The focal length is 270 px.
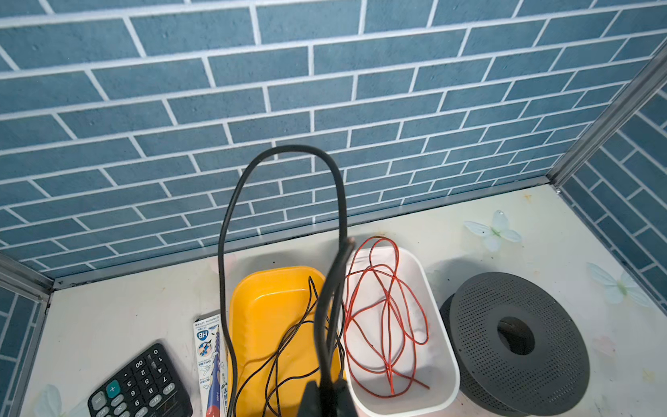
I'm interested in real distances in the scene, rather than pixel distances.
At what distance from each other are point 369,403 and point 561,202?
2.055 ft

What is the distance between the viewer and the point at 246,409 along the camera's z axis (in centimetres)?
38.3

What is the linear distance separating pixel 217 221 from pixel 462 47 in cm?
49.1

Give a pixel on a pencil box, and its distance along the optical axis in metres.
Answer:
(209,369), 0.405 metres

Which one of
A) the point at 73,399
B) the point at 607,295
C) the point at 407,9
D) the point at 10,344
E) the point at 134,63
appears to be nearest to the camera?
the point at 134,63

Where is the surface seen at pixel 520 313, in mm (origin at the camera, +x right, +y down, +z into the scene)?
(301, 160, 433)

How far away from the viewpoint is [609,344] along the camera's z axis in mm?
475

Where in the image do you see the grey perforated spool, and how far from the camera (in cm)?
(549, 373), 38.1 cm

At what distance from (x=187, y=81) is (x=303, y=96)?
0.482 ft

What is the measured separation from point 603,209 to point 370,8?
70.1 centimetres

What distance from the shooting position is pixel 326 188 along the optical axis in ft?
1.80

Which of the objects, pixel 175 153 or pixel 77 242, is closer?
pixel 175 153

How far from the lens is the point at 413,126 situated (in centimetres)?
49.2

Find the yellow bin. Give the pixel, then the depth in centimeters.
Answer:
(266, 290), 48.8 centimeters

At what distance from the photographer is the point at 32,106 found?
309 mm

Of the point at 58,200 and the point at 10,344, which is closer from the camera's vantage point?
the point at 58,200

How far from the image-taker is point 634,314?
0.51m

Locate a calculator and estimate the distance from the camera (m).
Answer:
[139,398], 0.370 m

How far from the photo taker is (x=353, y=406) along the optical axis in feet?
0.22

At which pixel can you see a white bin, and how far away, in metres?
[445, 348], 0.402 metres

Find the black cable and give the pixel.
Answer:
(221, 240)

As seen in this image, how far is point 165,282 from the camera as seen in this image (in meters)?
0.50

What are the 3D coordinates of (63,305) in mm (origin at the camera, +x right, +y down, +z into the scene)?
(-503, 167, 470)
